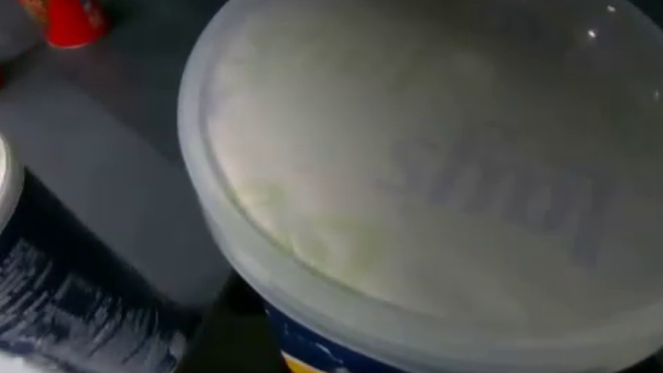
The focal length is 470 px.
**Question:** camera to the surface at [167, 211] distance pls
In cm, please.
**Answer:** 37.6 cm

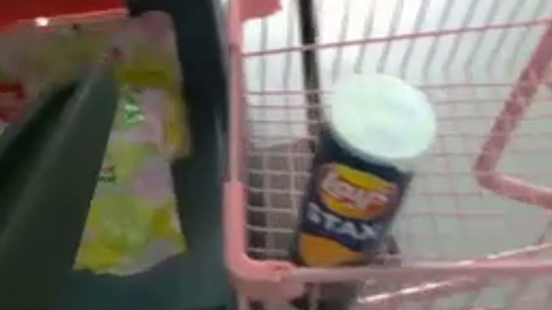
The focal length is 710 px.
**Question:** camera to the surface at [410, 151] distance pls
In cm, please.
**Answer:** 40.2 cm

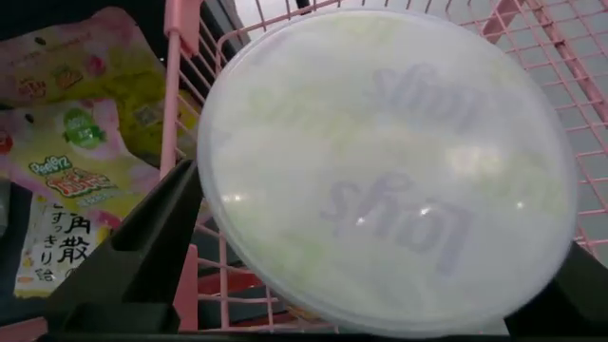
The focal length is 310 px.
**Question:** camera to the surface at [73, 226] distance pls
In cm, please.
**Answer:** 40.6 cm

